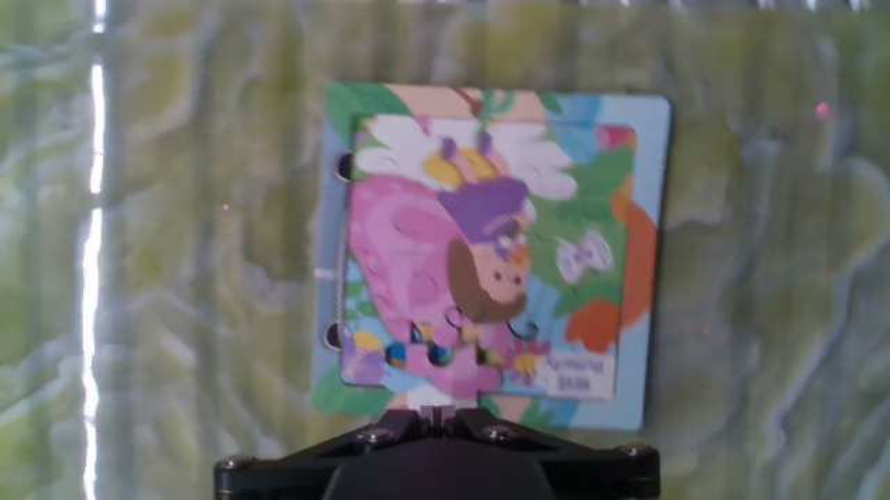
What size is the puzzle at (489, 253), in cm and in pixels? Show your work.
Actual span: about 14.3 cm
Edges: (329, 244), (653, 263)
Apparent span = sqrt((653 - 329)^2 + (263 - 244)^2) = 325 px
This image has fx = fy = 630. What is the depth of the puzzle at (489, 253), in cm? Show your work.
Distance = focal length * actual span / apparent span = 630 * 14.3 / 325 = 27.7 cm
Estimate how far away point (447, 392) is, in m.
0.281
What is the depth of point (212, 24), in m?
0.276
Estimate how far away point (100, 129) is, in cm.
28.1
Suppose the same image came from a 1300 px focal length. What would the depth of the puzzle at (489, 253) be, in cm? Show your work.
Distance = focal length * actual span / apparent span = 1300 * 14.3 / 325 = 57.2 cm
